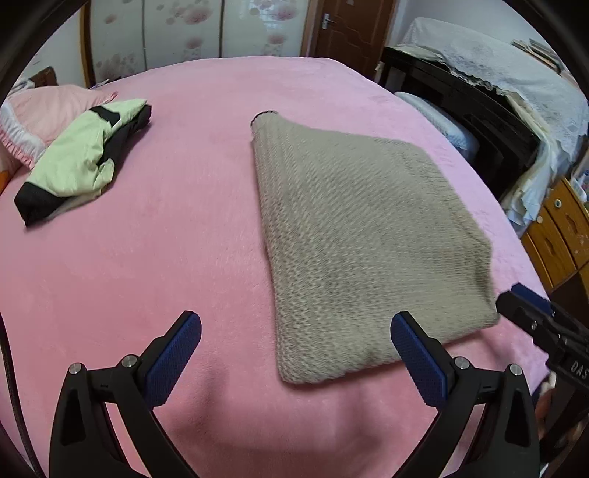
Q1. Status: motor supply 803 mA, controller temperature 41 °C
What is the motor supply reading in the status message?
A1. 803 mA

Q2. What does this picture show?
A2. A robot or hand-held gripper is over a pink-covered bed with a folded grey-beige cloth item on it, in a room with wooden furniture and a dark piano-like piece.

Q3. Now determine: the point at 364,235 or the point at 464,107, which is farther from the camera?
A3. point at 464,107

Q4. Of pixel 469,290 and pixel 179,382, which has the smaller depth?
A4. pixel 179,382

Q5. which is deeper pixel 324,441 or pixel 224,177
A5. pixel 224,177

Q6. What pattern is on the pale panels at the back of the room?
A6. A floral pattern

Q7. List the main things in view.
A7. Bed, folded grey-beige cloth, green and black cloth item, pink pillow, wooden door, wooden drawers, dark furniture with a white cover, gripper jaws

